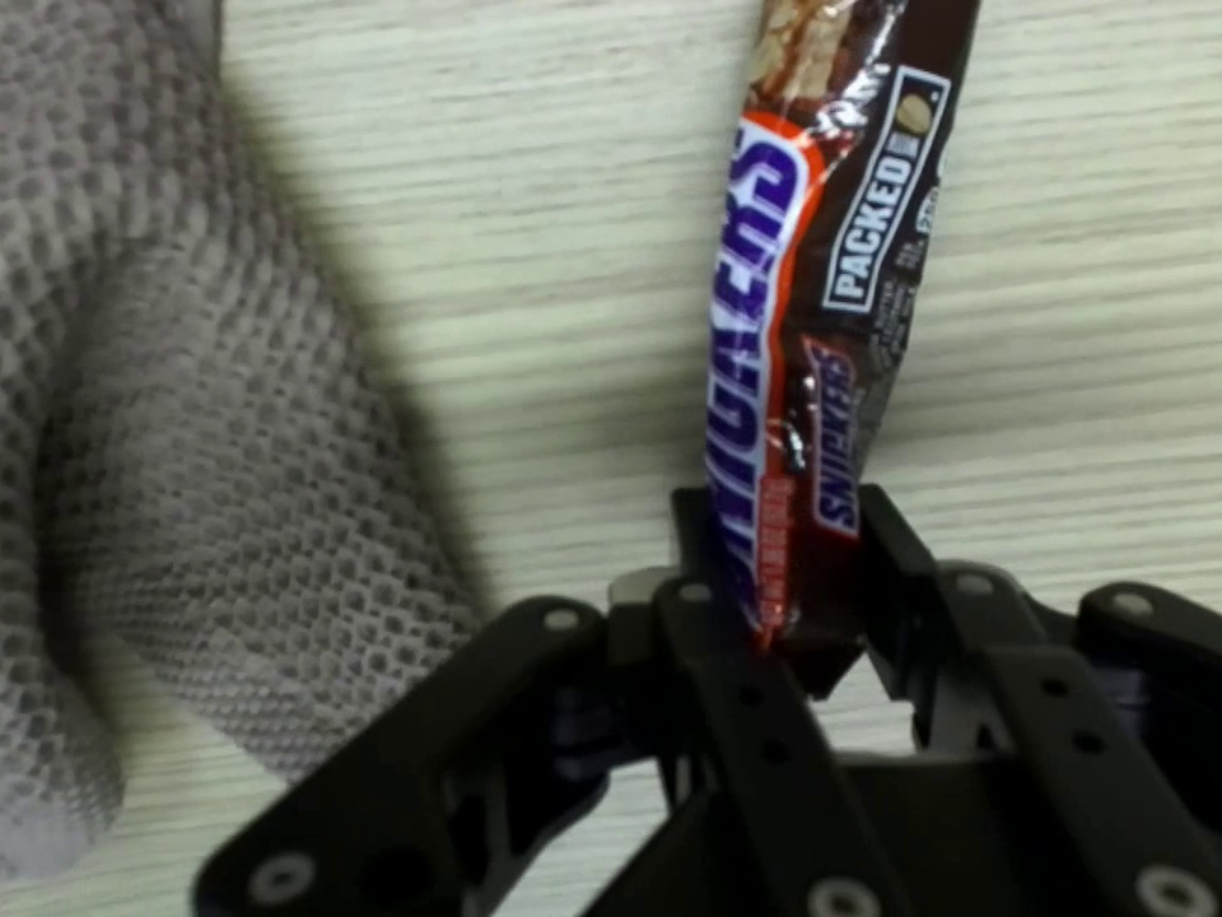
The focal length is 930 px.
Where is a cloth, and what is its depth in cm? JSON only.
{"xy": [97, 443], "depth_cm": 16.9}
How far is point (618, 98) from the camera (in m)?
0.17
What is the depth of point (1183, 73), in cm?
16.3
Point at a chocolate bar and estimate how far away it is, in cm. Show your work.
Location: (861, 59)
Edge pixels: (713, 291), (908, 329)
Size in the image = √((908 - 713)² + (329 - 291)²) = 199 px
Real size ≈ 3.0 cm
Distance from the camera = focal length · real size / size in the image = 930 · 3.0 / 199 = 14.0 cm
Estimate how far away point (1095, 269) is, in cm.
17.1
